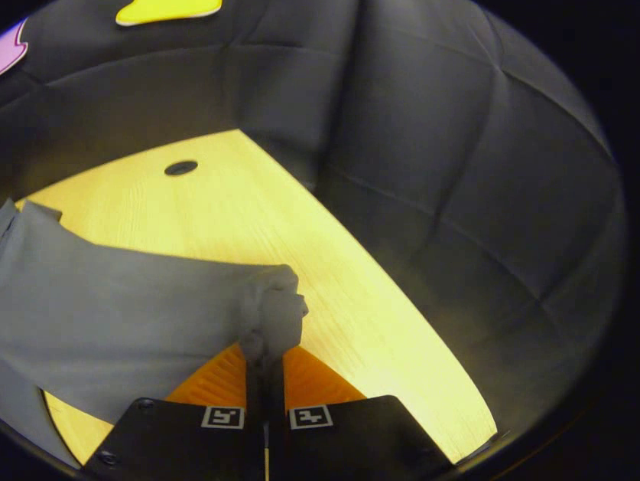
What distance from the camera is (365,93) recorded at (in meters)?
0.430

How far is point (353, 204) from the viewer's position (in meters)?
0.531

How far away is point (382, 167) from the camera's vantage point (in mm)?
515

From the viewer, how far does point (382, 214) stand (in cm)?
55.9

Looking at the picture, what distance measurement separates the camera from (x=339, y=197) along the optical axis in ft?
1.729

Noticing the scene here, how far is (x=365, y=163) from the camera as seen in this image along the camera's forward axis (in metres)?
0.506

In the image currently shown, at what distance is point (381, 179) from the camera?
52.7cm

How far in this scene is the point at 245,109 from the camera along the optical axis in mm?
395
